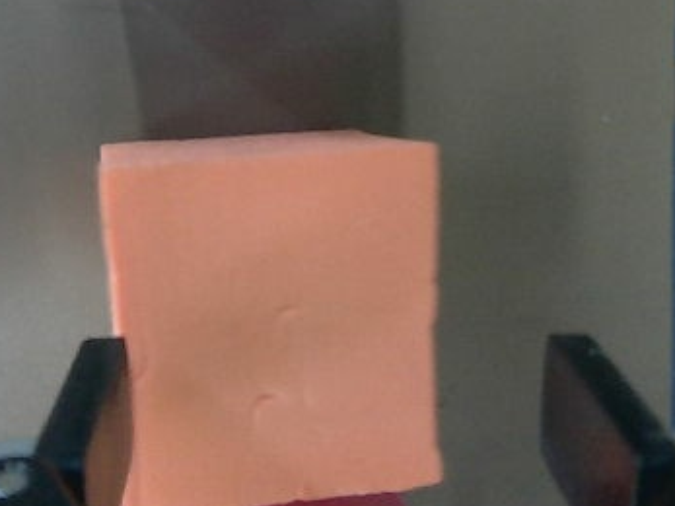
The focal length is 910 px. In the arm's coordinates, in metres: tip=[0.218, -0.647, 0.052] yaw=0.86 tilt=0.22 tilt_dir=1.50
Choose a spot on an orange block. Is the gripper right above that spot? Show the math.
Orange block: pixel (271, 257)
Going straight down, the gripper lands at: (336, 377)
Offset right in the image ≈ -0.012 m
Offset up in the image ≈ 0.021 m
Image right, in the arm's axes = (cos(yaw), sin(yaw)) = (cos(0.86), sin(0.86)) = (0.652, 0.758)
Image up, in the arm's axes = (-sin(yaw), cos(yaw)) = (-0.758, 0.652)
Move = offset right × image right + offset up × image up = -0.012 × (0.652, 0.758) + 0.021 × (-0.758, 0.652) = (-0.024, 0.005) m
New position = tip + move = (0.218, -0.647) + (-0.024, 0.005) = (0.194, -0.642) m
Distance to move = √((-0.024)² + 0.005²) = 0.025 m
Lined up (within 0.02 m)? 0.025 ≥ 0.02, so no
